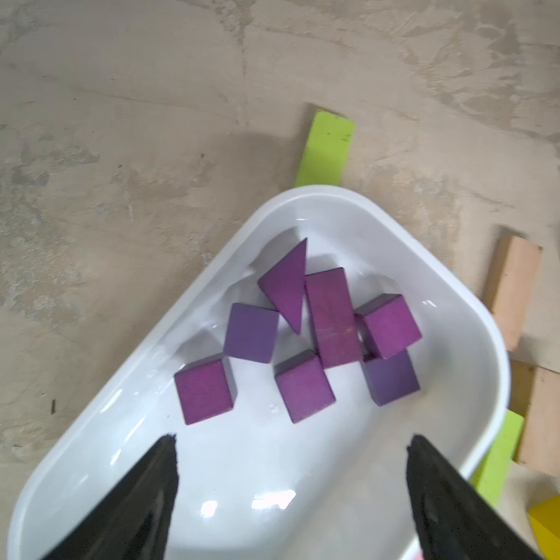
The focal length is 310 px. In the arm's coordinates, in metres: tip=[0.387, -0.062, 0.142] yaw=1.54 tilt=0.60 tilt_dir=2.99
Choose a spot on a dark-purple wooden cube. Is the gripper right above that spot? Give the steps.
Dark-purple wooden cube: at (388, 323)
Spot straight below the gripper: (281, 381)
Error right in the picture ≈ 0.068 m
Error up in the picture ≈ 0.032 m
Picture right, in the arm's axes = (cos(yaw), sin(yaw)) = (cos(1.54), sin(1.54)) = (0.031, 1.000)
Picture up, in the arm's axes = (-sin(yaw), cos(yaw)) = (-1.000, 0.031)
Move = error right · picture right + error up · picture up = 0.068 · (0.031, 1.000) + 0.032 · (-1.000, 0.031) = (-0.030, 0.069) m
Goal = tip + move = (0.387, -0.062) + (-0.030, 0.069) = (0.357, 0.007) m
Distance to move = √((-0.030)² + 0.069²) = 0.075 m
Lined up (within 0.02 m)? 0.075 ≥ 0.02, so no
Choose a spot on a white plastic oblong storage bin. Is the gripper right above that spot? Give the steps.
White plastic oblong storage bin: at (288, 491)
Spot straight below the gripper: (281, 381)
Error right in the picture ≈ 0.006 m
Error up in the picture ≈ -0.074 m
Picture right, in the arm's axes = (cos(yaw), sin(yaw)) = (cos(1.54), sin(1.54)) = (0.031, 1.000)
Picture up, in the arm's axes = (-sin(yaw), cos(yaw)) = (-1.000, 0.031)
Move = error right · picture right + error up · picture up = 0.006 · (0.031, 1.000) + (-0.074) · (-1.000, 0.031) = (0.074, 0.004) m
Goal = tip + move = (0.387, -0.062) + (0.074, 0.004) = (0.461, -0.058) m
Distance to move = √(0.074² + 0.004²) = 0.074 m
Lined up (within 0.02 m)? 0.074 ≥ 0.02, so no
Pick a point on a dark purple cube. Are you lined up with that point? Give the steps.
Dark purple cube: at (250, 335)
Spot straight below the gripper: (281, 381)
Error right in the picture ≈ -0.019 m
Error up in the picture ≈ 0.026 m
Picture right, in the arm's axes = (cos(yaw), sin(yaw)) = (cos(1.54), sin(1.54)) = (0.031, 1.000)
Picture up, in the arm's axes = (-sin(yaw), cos(yaw)) = (-1.000, 0.031)
Move = error right · picture right + error up · picture up = -0.019 · (0.031, 1.000) + 0.026 · (-1.000, 0.031) = (-0.027, -0.018) m
Goal = tip + move = (0.387, -0.062) + (-0.027, -0.018) = (0.360, -0.080) m
Distance to move = √((-0.027)² + (-0.018)²) = 0.032 m
Lined up (within 0.02 m)? 0.032 ≥ 0.02, so no
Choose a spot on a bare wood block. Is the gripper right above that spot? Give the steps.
Bare wood block: at (518, 255)
Spot straight below the gripper: (281, 381)
Error right in the picture ≈ 0.174 m
Error up in the picture ≈ 0.076 m
Picture right, in the arm's axes = (cos(yaw), sin(yaw)) = (cos(1.54), sin(1.54)) = (0.031, 1.000)
Picture up, in the arm's axes = (-sin(yaw), cos(yaw)) = (-1.000, 0.031)
Move = error right · picture right + error up · picture up = 0.174 · (0.031, 1.000) + 0.076 · (-1.000, 0.031) = (-0.071, 0.176) m
Goal = tip + move = (0.387, -0.062) + (-0.071, 0.176) = (0.316, 0.114) m
Distance to move = √((-0.071)² + 0.176²) = 0.190 m
Lined up (within 0.02 m)? 0.190 ≥ 0.02, so no
